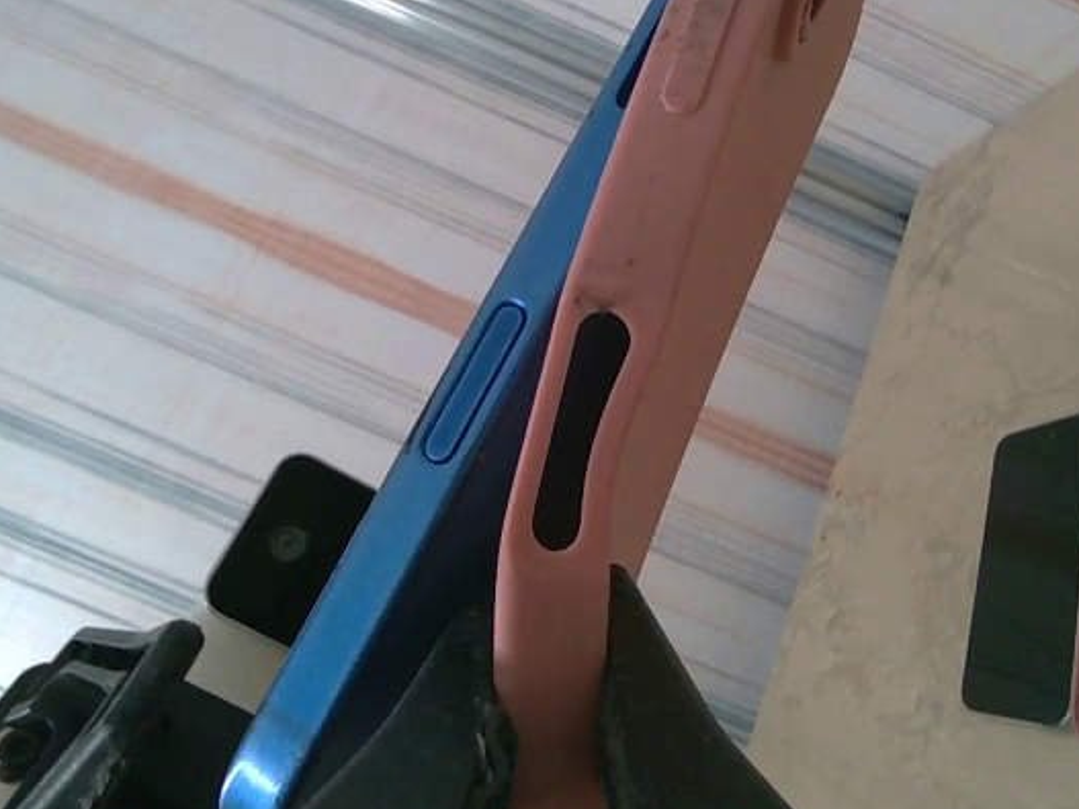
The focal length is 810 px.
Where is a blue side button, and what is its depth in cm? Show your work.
Position in the image: (502, 330)
Endpoints: (432, 459), (515, 306)
Apparent size = √((515 − 432)² + (459 − 306)²) = 174 px
True size ≈ 1.9 cm
Distance from the camera = focal length × true size ÷ apparent size = 810 × 1.9 ÷ 174 = 8.8 cm
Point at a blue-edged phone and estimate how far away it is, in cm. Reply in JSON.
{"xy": [420, 556], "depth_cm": 8.2}
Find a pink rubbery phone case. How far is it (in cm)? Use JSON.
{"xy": [744, 64], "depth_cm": 7.6}
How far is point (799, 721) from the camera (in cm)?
54.5
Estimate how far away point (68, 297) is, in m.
0.67
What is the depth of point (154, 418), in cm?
66.0
